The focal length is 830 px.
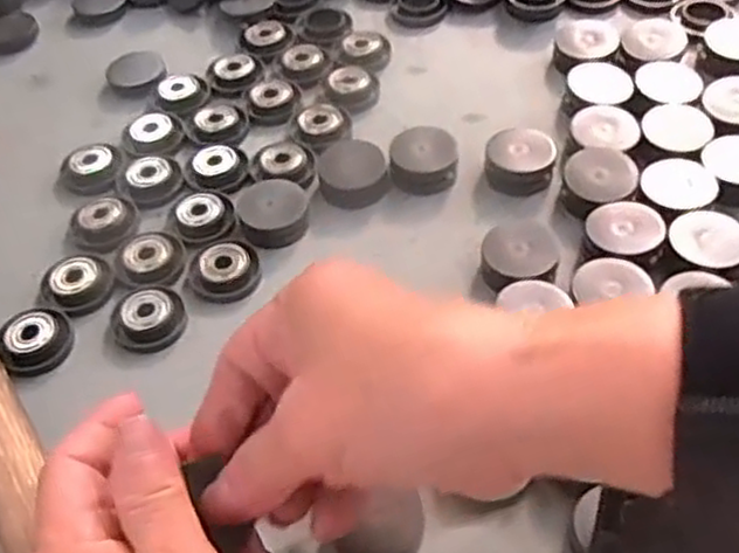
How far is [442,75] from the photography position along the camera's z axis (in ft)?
1.528

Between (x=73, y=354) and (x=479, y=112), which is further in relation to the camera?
(x=479, y=112)

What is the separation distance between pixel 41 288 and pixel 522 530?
23.5 centimetres

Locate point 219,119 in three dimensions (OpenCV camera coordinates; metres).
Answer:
(-0.079, -0.082, 0.440)

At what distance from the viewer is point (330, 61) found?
47.4cm

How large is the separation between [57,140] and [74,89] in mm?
42

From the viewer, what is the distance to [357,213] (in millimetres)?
403

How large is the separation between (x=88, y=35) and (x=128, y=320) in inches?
9.22

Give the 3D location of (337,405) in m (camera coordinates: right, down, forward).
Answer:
(-0.008, 0.033, 0.212)

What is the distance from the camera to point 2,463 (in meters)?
0.286

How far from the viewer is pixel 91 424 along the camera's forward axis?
26.8cm

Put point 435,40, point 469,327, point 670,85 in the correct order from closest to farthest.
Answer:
point 469,327 < point 670,85 < point 435,40

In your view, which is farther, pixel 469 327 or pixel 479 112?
pixel 479 112

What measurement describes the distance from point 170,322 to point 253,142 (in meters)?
0.120

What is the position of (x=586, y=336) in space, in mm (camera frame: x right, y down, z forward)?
(52, 14, 201)

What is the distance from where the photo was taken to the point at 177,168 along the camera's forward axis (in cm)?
42.1

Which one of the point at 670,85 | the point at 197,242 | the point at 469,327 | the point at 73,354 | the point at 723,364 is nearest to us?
the point at 723,364

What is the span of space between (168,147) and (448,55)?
0.543 ft

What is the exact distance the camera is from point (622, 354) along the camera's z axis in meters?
0.197

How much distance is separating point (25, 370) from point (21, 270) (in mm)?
63

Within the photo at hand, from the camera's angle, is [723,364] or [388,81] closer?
[723,364]

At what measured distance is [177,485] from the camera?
24.3 cm

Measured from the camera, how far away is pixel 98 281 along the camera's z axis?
0.374m
